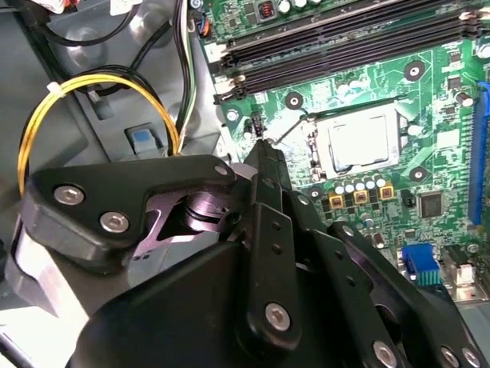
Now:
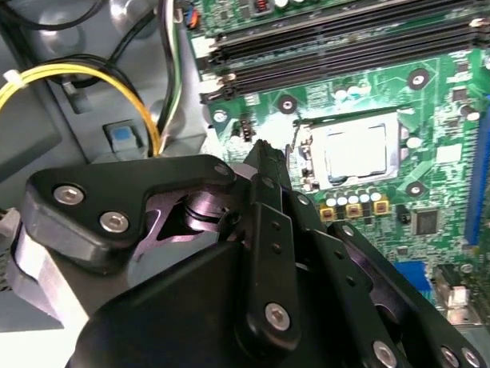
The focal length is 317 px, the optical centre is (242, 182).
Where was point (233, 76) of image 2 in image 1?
[243, 77]
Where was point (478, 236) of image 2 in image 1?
[481, 215]
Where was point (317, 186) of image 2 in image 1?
[325, 176]
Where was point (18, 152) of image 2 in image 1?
[53, 156]
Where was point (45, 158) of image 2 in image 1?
[74, 161]
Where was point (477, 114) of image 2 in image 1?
[471, 100]
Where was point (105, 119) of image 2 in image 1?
[127, 123]
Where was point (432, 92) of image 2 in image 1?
[428, 82]
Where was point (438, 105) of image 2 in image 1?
[435, 93]
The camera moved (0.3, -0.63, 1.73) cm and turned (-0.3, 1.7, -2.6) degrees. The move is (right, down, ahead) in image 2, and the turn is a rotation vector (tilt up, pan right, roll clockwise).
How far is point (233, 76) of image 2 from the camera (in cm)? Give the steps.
Match in image 1: (243, 77)
Lens distortion: small
Without the rotation = (243, 77) rotated by (0.3, -1.7, 2.6) degrees = (238, 75)
Shift in x = 238 − 233 = 5 px, too small to triangulate
Depth ≈ 18.6 cm
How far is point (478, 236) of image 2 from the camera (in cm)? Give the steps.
Match in image 1: (481, 215)
Lens distortion: small
Without the rotation = (481, 215) rotated by (0.3, -1.7, 2.6) degrees = (465, 223)
Shift in x = 465 − 478 = -13 px
Pixels from centre = 465 − 242 = 223 px
Depth = (focal length × move right − pixels from centre × move ahead) ÷ shift = (317 × 0.3 − 223 × 1.73) ÷ (-13) = (95.1 − 385.79) ÷ (-13) = -290.69 ÷ (-13) = 22.4 cm
